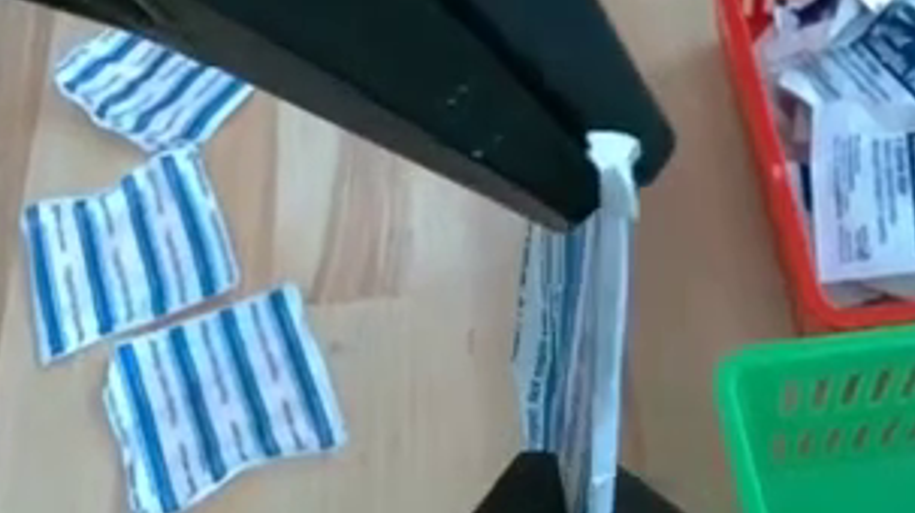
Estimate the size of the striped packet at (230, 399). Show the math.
True span ≈ 6.3 cm
Opposite edges: (116, 439), (324, 368)
Apparent span = √((324 - 116)² + (439 - 368)²) = 220 px
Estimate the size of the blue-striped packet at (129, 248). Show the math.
True span ≈ 6.4 cm
Opposite edges: (31, 287), (222, 212)
Apparent span = √((222 - 31)² + (287 - 212)²) = 205 px
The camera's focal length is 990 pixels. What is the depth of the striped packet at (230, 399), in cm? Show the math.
Depth = focal length × true span / apparent span = 990 × 6.3 / 220 = 28.4 cm
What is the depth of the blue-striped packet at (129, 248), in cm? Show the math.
Depth = focal length × true span / apparent span = 990 × 6.4 / 205 = 30.9 cm
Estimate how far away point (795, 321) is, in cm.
26.7
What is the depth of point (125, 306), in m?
0.30
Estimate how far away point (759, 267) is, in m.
0.29
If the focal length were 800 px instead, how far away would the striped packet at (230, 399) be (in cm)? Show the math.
Depth = focal length × true span / apparent span = 800 × 6.3 / 220 = 22.9 cm
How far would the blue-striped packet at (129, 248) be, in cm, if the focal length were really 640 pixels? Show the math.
Depth = focal length × true span / apparent span = 640 × 6.4 / 205 = 20.0 cm
